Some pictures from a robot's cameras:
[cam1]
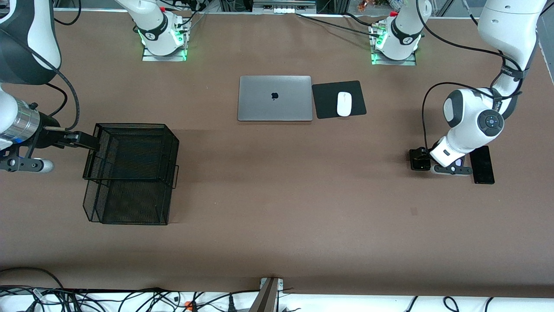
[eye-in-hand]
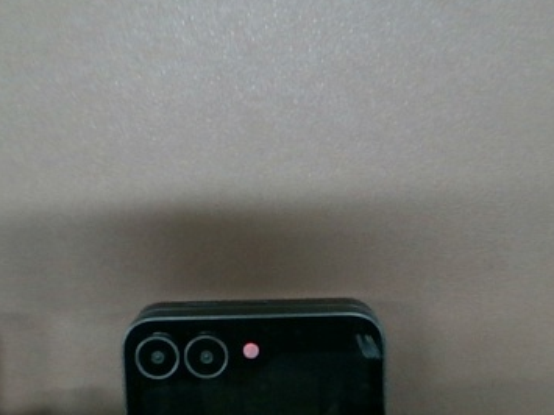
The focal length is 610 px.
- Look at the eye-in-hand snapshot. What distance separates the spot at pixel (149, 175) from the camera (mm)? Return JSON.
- {"result_mm": 168}
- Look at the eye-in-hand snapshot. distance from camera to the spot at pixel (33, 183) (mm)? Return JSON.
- {"result_mm": 168}
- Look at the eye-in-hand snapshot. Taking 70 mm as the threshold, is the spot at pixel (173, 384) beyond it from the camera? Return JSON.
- {"result": true}
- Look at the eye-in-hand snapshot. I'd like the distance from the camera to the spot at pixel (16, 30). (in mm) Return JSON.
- {"result_mm": 162}
